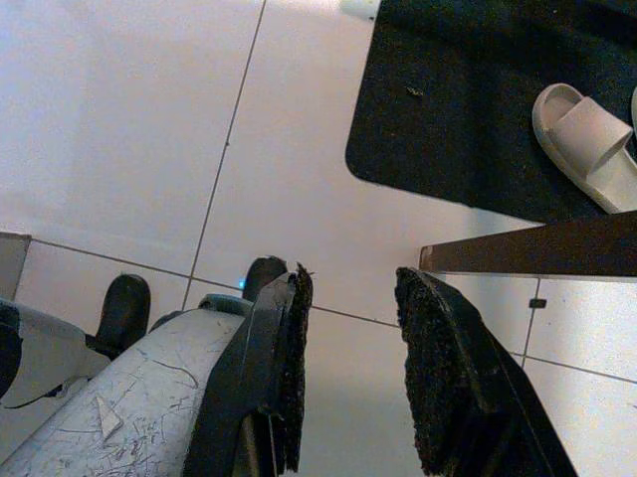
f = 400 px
Question: Distance from camera to the pale sandal located at (587, 139): does it exceed 90 cm? (Y/N)
Answer: N

Question: how far is it the black mat located at (459, 99) to the point at (562, 100)
Give it in cm. Just the number.
Answer: 17.8

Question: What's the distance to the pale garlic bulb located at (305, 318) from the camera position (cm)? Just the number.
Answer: not in view

